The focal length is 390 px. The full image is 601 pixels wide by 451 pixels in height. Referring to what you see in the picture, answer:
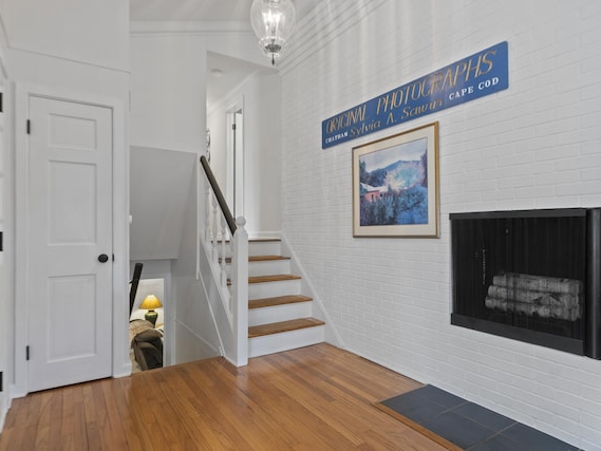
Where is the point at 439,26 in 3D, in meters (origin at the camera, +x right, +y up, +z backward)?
(0.99, 1.40, -2.72)

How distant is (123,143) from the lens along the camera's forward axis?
9.94 ft

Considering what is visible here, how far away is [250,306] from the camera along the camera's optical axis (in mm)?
3649

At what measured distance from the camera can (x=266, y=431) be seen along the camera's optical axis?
2220 millimetres

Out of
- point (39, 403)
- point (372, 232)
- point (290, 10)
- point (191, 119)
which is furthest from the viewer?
point (191, 119)

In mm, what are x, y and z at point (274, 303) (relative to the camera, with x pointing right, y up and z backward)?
(-255, -759, -3779)

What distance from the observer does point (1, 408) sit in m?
2.31

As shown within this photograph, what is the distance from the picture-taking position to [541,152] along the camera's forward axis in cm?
214

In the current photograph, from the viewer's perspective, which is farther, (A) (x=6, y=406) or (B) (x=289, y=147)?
(B) (x=289, y=147)

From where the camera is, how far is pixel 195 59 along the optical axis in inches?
164

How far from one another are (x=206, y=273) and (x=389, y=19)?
2.82m

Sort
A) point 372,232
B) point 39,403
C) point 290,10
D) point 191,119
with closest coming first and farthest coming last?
point 290,10 < point 39,403 < point 372,232 < point 191,119

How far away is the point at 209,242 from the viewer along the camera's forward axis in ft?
13.0

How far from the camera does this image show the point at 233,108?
5.71m

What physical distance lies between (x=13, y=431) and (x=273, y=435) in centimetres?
147

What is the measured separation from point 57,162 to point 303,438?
2.47 meters

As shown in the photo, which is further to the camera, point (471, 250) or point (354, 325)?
point (354, 325)

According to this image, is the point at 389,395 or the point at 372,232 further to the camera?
the point at 372,232

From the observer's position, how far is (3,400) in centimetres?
237

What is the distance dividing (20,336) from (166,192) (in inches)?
76.7

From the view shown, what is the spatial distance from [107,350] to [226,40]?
335cm

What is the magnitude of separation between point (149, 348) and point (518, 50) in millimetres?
5929

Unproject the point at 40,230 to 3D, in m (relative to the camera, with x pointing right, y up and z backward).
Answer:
(-1.80, -0.04, -2.74)
